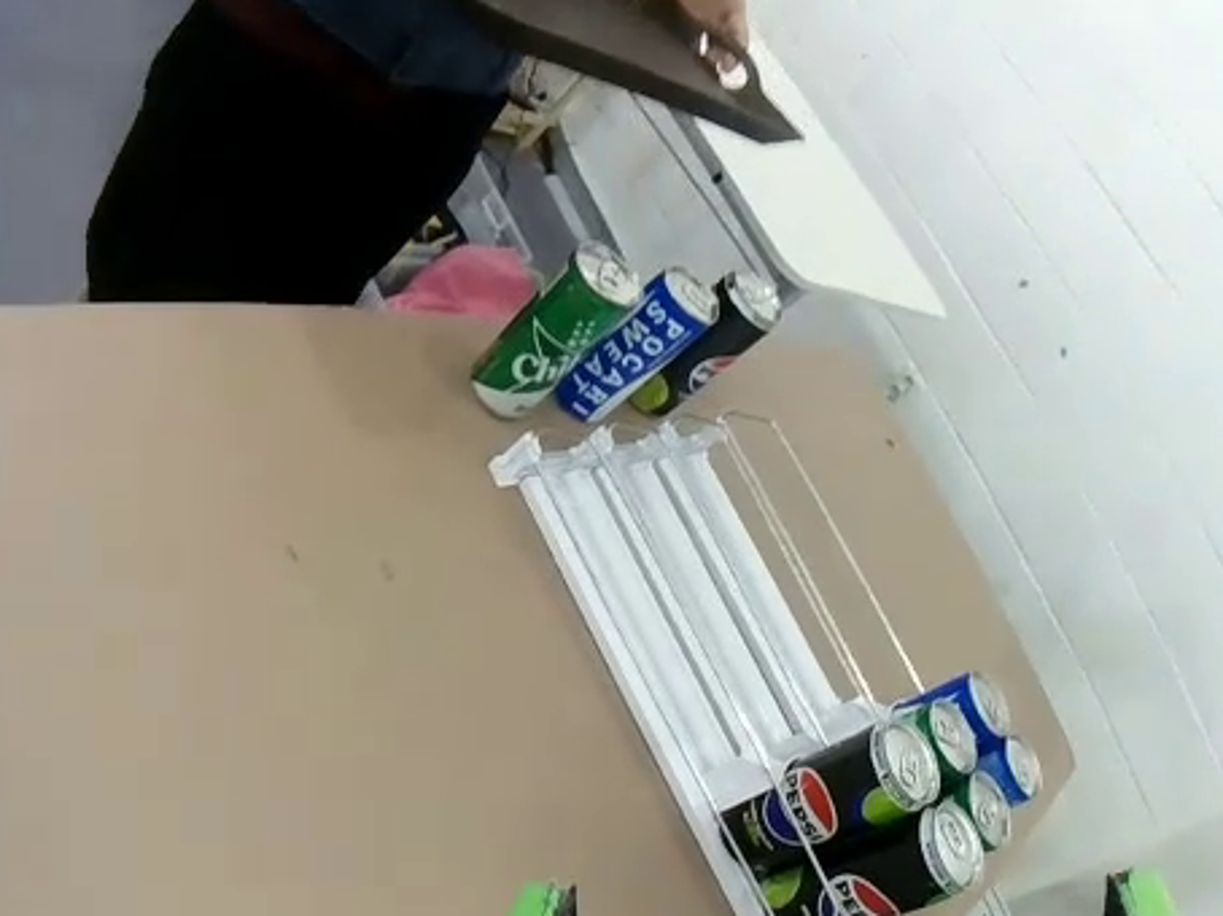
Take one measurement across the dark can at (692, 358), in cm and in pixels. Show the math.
True size ~ 14.5 cm
Endpoints: (640, 411), (769, 281)
Apparent size = sqrt((769 - 640)**2 + (411 - 281)**2) = 183 px
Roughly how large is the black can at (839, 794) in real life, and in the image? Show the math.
True size ~ 13.6 cm
Endpoints: (732, 843), (934, 752)
Apparent size = sqrt((934 - 732)**2 + (843 - 752)**2) = 222 px
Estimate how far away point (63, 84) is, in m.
1.568
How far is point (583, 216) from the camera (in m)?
2.755
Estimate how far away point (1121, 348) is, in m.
1.815
